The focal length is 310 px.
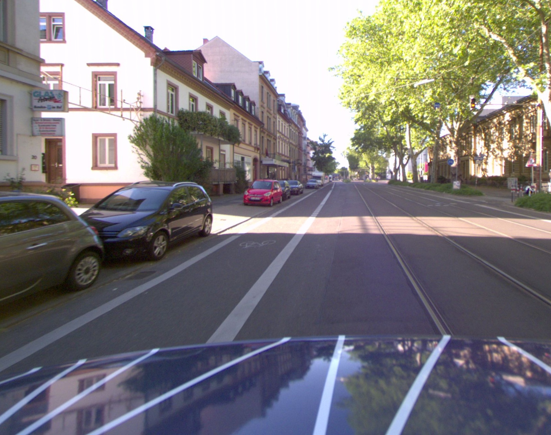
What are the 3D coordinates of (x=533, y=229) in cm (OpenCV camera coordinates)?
(796, 46, 820)

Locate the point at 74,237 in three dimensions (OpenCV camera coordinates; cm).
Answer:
(-284, 24, 544)

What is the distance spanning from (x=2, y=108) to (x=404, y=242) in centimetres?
1257

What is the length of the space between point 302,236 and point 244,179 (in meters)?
19.8

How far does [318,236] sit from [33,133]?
10062 millimetres

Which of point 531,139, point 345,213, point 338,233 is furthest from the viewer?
point 531,139

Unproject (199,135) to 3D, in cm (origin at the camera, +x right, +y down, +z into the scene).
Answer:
(-451, -532, 2078)

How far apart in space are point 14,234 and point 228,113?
84.6ft

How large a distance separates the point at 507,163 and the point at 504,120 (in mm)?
6000

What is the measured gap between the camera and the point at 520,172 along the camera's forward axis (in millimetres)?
32184

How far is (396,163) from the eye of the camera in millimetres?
64771

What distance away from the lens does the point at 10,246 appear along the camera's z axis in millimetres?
4629

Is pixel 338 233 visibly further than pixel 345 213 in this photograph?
No

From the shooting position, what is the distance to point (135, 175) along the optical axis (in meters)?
18.8

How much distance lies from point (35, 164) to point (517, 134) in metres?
43.7

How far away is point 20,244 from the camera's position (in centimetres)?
472

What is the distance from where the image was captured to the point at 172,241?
7914 mm

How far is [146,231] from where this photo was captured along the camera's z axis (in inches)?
274

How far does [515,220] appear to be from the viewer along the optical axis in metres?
10.2

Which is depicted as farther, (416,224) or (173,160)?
(173,160)

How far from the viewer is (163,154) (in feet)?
58.4

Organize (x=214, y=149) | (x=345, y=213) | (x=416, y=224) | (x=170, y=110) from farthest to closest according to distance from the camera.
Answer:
(x=214, y=149), (x=170, y=110), (x=345, y=213), (x=416, y=224)

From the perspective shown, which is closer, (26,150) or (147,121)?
(26,150)
